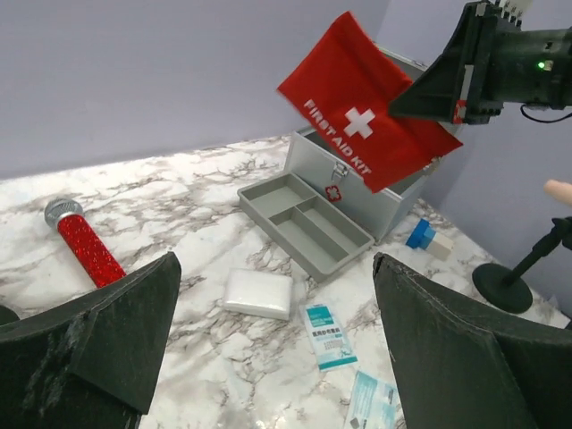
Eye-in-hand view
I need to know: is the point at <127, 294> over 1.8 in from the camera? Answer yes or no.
Yes
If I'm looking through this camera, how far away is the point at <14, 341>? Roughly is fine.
Depth: 6 cm.
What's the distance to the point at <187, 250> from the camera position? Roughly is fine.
57 cm, roughly.
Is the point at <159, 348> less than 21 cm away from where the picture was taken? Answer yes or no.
Yes
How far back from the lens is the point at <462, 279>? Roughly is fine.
66 cm or so.
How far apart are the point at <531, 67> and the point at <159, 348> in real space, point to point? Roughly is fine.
About 33 cm apart.
